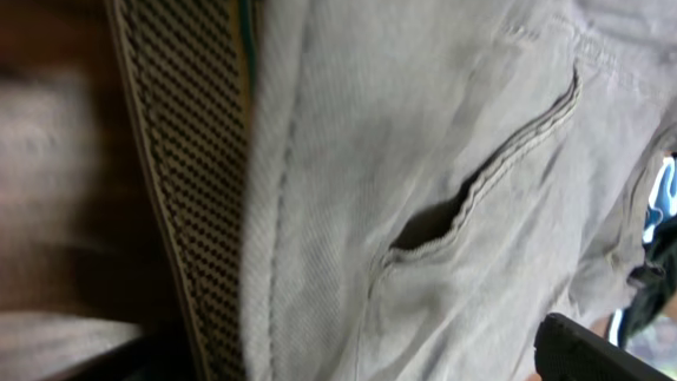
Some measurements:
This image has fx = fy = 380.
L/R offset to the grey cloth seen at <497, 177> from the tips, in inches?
2.1 in to the right
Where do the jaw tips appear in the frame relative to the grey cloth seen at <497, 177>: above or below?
below
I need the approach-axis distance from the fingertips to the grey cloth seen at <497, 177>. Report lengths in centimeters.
8.1 cm
